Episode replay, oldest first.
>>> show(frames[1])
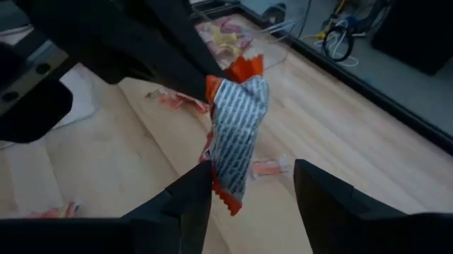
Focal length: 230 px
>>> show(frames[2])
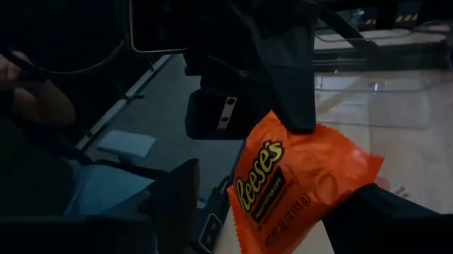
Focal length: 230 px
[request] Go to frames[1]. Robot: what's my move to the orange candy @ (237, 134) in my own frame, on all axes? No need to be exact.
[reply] Left 1 cm, up 2 cm, back 1 cm.
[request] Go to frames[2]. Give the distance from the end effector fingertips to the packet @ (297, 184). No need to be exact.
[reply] 3 cm.
